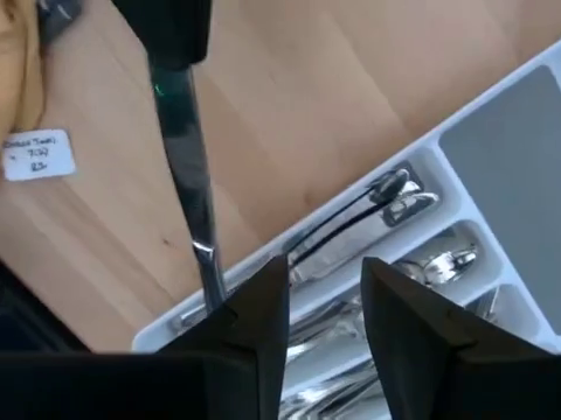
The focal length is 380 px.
[request] real length of the paper tag?
[reply] approx. 2.0 inches
[request] 0.8 inches wide hole, the paper tag pass or not
Reply YES or NO.
[reply] NO
[request] In this picture, how far from the camera is the paper tag?
[reply] approx. 11.2 inches
